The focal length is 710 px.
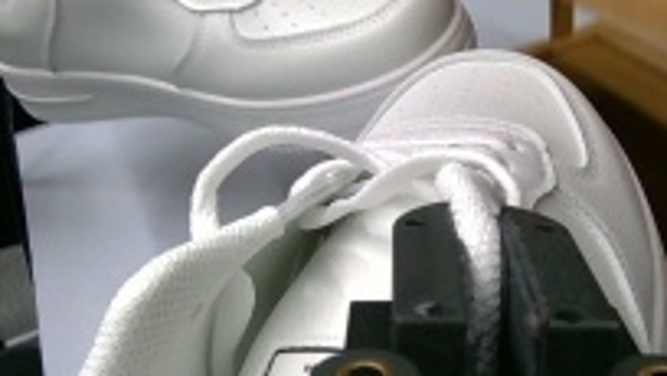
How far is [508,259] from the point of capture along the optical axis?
0.10m

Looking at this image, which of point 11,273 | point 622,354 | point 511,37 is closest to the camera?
point 622,354

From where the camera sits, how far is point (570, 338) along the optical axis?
0.07 metres

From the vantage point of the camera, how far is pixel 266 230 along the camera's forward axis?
0.468 ft

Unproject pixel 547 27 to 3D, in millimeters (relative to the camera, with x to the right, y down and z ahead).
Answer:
(193, -144, 626)

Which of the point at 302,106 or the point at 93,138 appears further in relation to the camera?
the point at 93,138

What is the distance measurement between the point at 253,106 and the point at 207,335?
0.661 feet

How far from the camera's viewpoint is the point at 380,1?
0.982 ft

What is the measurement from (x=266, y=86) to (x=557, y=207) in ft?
0.58

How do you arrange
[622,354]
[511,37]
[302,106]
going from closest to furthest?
1. [622,354]
2. [302,106]
3. [511,37]

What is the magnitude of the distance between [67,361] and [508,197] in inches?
13.50

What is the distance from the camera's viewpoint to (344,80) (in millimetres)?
299

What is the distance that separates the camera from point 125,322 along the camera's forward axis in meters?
0.11

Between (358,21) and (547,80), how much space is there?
11.5cm

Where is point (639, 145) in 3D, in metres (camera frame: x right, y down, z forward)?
(0.205, -0.029, 0.458)

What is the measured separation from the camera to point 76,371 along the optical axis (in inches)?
16.11

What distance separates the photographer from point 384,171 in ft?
0.53

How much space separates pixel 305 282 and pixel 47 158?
0.52 m

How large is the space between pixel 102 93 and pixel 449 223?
11.05 inches

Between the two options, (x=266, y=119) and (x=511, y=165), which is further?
(x=266, y=119)

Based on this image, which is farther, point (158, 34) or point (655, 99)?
point (655, 99)

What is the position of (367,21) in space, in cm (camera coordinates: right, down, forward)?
(1.5, -6.9, 29.5)

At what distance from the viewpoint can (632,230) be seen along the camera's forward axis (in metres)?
0.16
